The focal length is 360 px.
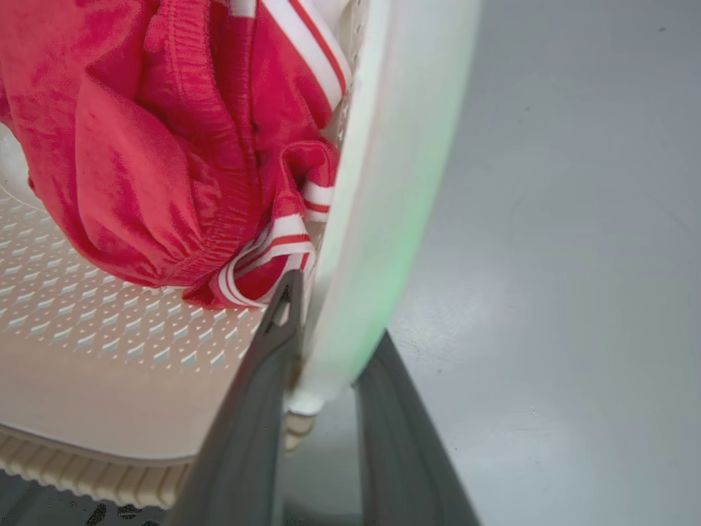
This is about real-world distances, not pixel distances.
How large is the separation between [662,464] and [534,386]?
127 mm

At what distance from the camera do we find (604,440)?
0.959 feet

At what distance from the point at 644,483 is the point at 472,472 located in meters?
0.134

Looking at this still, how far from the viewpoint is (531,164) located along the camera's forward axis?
0.221 metres

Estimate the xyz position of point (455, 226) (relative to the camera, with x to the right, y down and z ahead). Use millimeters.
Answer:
(67, -24, 240)

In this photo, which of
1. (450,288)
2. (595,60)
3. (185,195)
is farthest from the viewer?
(450,288)

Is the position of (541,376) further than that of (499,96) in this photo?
Yes

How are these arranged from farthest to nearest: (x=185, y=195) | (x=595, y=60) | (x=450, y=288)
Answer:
1. (x=450, y=288)
2. (x=595, y=60)
3. (x=185, y=195)

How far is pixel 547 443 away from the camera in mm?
299

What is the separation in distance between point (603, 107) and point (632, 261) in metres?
0.098

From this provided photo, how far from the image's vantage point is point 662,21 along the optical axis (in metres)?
0.186

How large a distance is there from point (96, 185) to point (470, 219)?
208 millimetres

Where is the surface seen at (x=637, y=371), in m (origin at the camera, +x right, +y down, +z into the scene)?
(0.201, 0.076, 0.268)

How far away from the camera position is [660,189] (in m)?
0.220

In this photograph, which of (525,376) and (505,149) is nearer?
(505,149)

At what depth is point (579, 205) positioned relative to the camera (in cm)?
22.8

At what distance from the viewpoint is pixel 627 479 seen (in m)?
0.304

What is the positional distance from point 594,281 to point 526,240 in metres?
0.054

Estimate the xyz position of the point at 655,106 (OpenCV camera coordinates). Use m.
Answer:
(0.164, -0.084, 0.203)

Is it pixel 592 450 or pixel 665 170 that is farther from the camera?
pixel 592 450

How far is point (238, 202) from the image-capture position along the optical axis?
6.01 inches

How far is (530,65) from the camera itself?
200 millimetres
